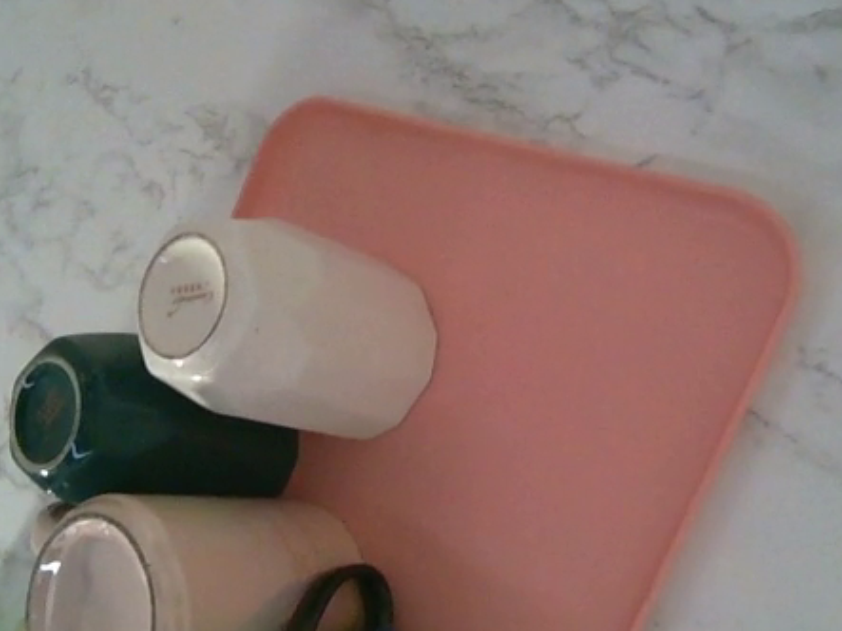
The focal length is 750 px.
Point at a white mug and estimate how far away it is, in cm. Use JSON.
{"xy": [272, 324], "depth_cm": 25.6}
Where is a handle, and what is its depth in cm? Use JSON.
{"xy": [373, 588], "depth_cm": 31.7}
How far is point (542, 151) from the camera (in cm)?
30.9
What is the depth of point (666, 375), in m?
0.277
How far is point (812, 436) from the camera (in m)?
0.252
